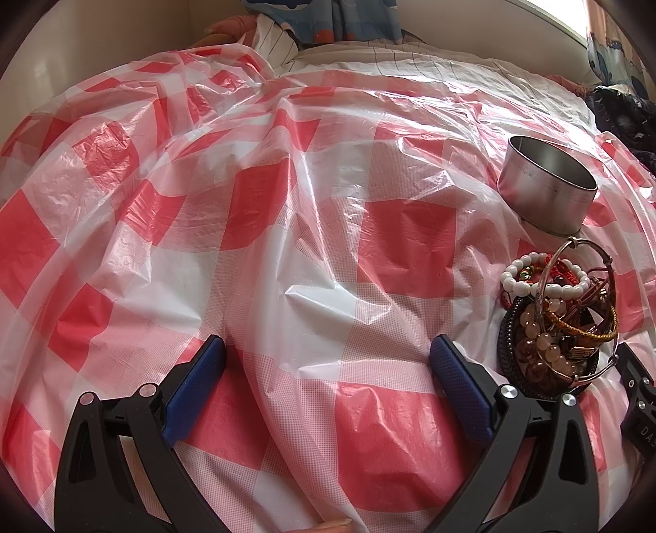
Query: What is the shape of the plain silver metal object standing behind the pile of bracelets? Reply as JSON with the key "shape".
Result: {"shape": "cylindrical"}
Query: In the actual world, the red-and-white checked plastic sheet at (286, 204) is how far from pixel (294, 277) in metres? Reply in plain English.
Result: The estimated distance from pixel (294, 277) to the red-and-white checked plastic sheet at (286, 204) is 0.037 meters.
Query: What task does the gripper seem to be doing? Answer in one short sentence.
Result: It seems to be handling or spreading out a plastic sheet.
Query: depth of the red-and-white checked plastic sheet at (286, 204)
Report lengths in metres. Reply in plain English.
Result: From the lens, the red-and-white checked plastic sheet at (286, 204) is about 0.122 meters away.
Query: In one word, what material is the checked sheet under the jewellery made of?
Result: Plastic
